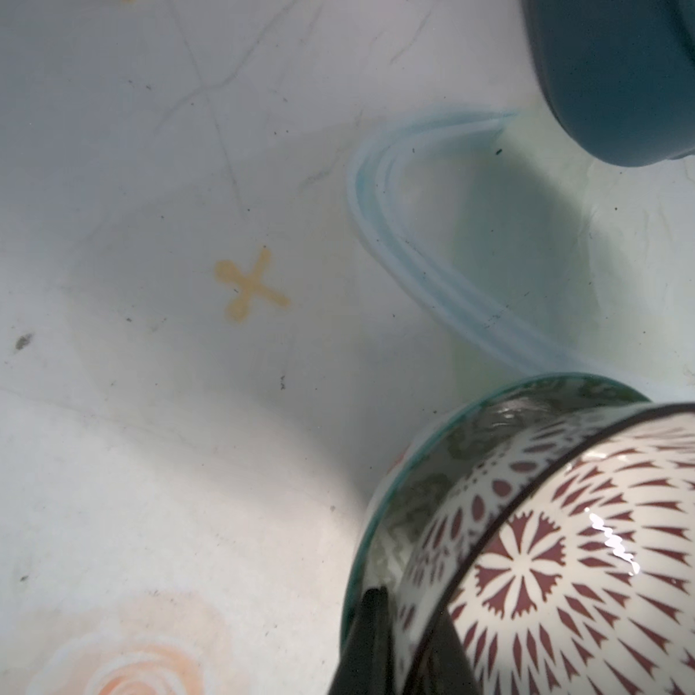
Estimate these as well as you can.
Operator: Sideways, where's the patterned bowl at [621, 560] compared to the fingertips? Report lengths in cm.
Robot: right: 7.0 cm
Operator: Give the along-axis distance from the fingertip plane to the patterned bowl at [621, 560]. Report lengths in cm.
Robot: 2.3 cm
